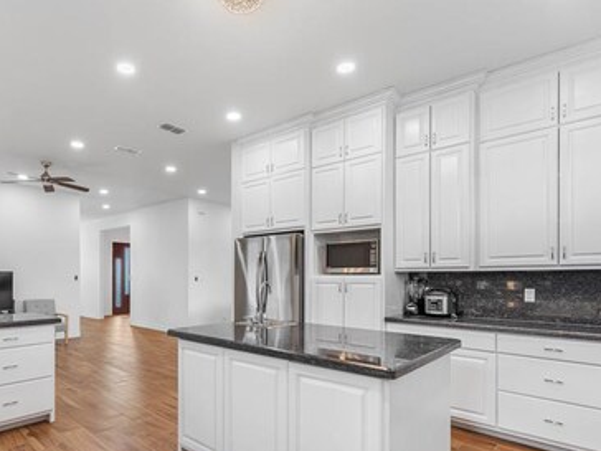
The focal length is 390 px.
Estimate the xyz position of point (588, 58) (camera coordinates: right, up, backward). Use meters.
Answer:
(1.92, 1.10, -3.25)

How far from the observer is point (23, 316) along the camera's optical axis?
300cm

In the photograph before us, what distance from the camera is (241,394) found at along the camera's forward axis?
2.06 metres

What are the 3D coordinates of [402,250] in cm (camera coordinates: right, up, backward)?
(85, -25, -367)

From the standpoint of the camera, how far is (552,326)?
3146 millimetres

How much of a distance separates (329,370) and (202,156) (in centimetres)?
406

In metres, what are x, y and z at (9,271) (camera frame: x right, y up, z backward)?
(-4.81, -0.75, -5.71)

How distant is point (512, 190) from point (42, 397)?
13.5ft

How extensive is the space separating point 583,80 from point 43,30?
3654 mm

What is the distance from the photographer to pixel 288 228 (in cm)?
412

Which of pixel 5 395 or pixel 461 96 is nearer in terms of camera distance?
pixel 5 395

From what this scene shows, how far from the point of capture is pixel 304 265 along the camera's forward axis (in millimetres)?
3948

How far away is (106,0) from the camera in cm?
224

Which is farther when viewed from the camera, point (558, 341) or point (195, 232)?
point (195, 232)

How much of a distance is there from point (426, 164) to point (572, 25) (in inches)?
46.8

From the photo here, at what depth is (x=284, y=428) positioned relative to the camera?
6.16 ft

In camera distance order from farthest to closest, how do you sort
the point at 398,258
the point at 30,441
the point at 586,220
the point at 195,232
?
the point at 195,232, the point at 398,258, the point at 586,220, the point at 30,441

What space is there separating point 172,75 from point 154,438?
2831 mm

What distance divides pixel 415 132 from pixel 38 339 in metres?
3.68

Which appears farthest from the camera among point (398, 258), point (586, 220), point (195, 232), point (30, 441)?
point (195, 232)

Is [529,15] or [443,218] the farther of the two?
[443,218]

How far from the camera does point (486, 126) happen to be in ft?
11.6

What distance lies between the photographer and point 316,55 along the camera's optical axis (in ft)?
9.92
